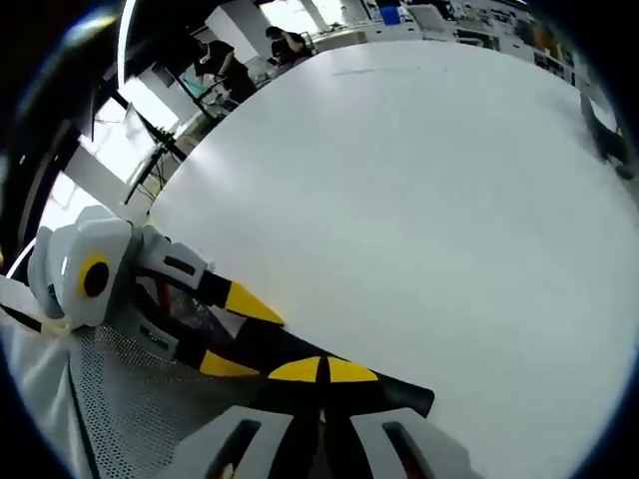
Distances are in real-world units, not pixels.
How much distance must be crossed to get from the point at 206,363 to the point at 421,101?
1.298 feet

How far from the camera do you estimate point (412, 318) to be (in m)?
0.13

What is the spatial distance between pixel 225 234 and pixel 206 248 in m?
0.04

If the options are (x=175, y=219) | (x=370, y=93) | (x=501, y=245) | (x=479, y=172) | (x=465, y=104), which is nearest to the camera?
(x=501, y=245)

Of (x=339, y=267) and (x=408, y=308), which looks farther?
(x=339, y=267)

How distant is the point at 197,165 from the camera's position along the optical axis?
1.574 ft

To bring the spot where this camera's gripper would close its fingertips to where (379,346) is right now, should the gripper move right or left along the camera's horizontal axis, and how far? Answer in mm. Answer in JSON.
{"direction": "right", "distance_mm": 29}

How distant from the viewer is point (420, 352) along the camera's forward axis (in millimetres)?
119

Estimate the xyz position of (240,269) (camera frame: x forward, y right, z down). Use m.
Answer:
(0.217, -0.088, 0.014)

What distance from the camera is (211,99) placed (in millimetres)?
1376

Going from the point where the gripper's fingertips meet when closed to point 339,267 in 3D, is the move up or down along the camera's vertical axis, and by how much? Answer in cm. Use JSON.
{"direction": "up", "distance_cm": 4.6}

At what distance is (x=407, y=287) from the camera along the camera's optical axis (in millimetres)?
142

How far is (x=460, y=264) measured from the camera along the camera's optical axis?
0.13m

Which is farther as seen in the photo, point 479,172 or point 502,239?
point 479,172

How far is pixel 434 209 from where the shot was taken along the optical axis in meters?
0.16

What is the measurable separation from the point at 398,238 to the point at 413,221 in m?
0.02

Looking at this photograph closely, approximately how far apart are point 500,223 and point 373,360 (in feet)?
0.49

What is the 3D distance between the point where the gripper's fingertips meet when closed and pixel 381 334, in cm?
3.2

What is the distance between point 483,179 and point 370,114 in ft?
0.63

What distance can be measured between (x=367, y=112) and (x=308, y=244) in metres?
0.23

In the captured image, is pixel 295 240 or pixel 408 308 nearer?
pixel 408 308

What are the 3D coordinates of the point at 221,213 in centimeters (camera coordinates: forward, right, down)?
(28.8, -15.1, -6.6)

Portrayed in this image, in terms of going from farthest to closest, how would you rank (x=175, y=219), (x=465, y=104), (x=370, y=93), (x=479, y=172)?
(x=175, y=219)
(x=370, y=93)
(x=465, y=104)
(x=479, y=172)

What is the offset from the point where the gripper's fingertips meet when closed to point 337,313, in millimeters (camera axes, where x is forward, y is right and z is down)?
(28, 1, -12)

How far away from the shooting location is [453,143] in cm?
17.6

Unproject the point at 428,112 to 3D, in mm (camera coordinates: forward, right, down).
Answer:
(212, 148, -200)

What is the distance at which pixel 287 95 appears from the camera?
0.46 m
